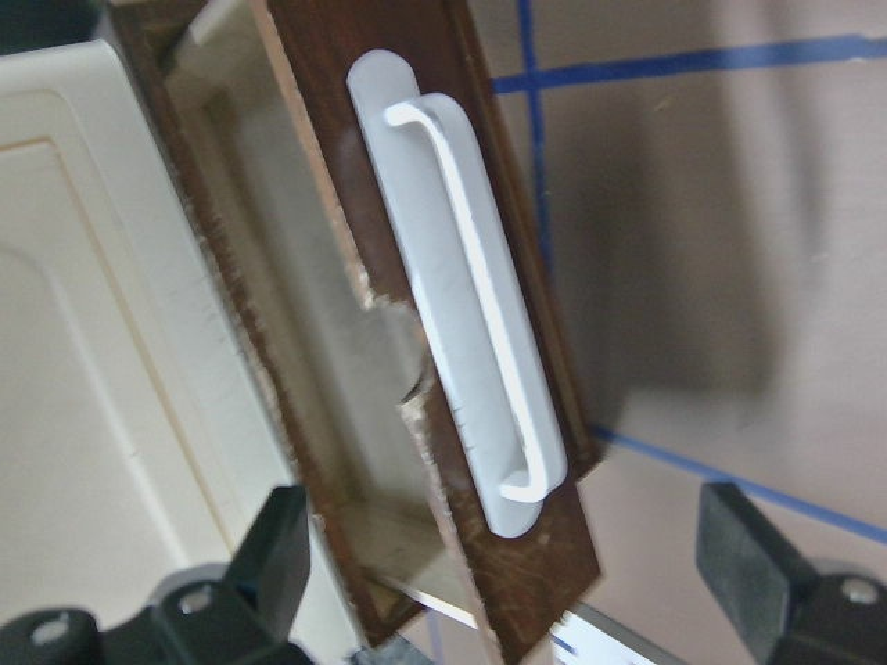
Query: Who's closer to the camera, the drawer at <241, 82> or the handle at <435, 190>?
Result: handle
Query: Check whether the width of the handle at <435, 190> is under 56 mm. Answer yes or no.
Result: yes
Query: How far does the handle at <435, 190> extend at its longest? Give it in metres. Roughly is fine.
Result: 0.20
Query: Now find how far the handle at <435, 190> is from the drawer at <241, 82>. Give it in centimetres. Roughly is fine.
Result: 12
